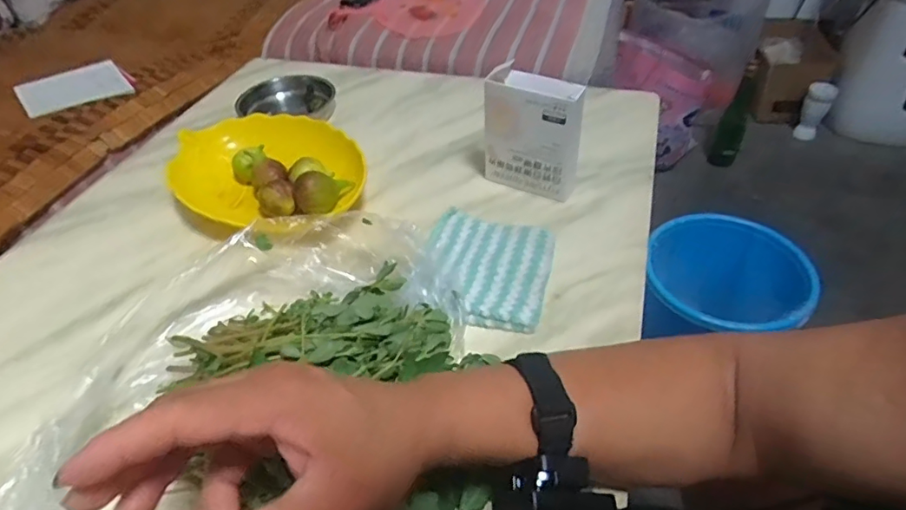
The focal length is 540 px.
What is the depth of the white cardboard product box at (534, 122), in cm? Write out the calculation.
Edge pixels: (512, 60), (513, 188)
Actual size ~ 13.2 cm
Size in pixels = sqrt((513 - 512)**2 + (188 - 60)**2) = 128 px
Depth = focal length * actual size / size in pixels = 540 * 13.2 / 128 = 55.7 cm
